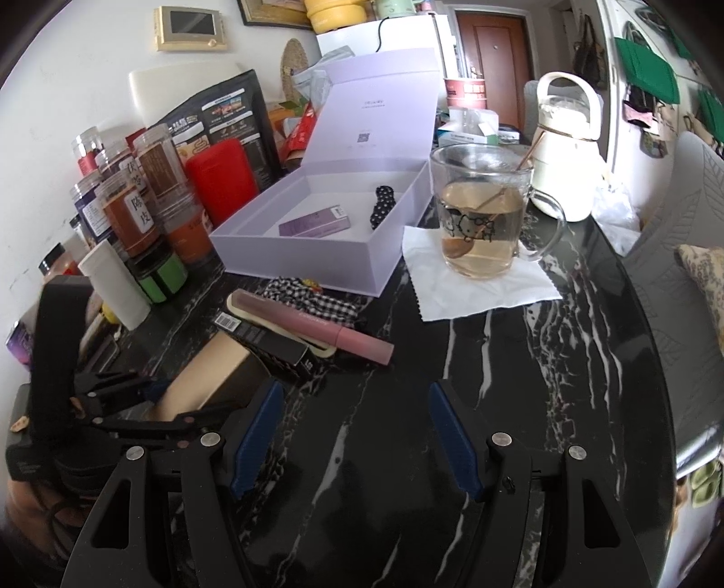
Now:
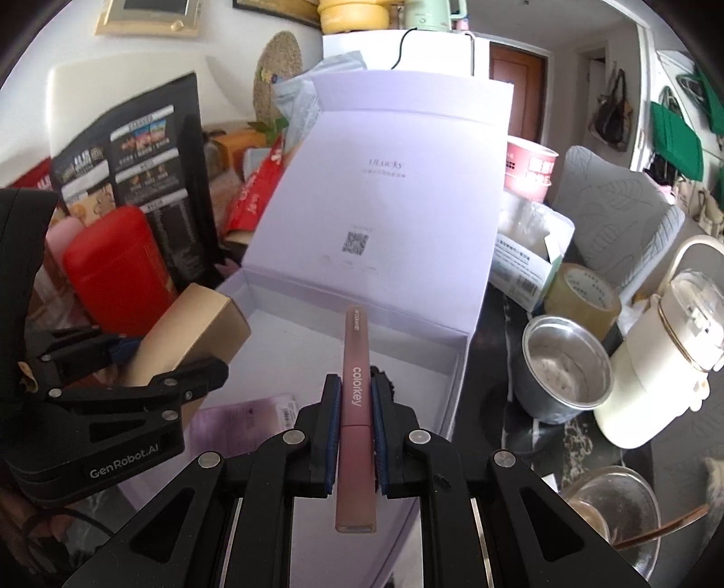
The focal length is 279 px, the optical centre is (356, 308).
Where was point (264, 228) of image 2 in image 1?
[311, 145]
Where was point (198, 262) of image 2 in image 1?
[268, 177]
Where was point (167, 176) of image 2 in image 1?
[246, 126]
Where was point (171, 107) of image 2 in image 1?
[242, 89]
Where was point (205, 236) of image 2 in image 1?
[271, 162]
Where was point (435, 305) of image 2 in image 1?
[407, 152]
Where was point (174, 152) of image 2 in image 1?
[250, 113]
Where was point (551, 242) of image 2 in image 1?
[485, 126]
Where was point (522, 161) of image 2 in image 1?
[459, 88]
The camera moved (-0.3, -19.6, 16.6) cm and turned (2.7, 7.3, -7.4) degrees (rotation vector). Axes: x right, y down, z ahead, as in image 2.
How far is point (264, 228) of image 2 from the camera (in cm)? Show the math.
In image 1: (311, 145)
Lens distortion: too large to triangulate
Estimated depth ≈ 26.0 cm
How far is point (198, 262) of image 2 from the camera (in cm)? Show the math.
In image 1: (268, 177)
Lens distortion: too large to triangulate
Estimated depth ≈ 29.8 cm
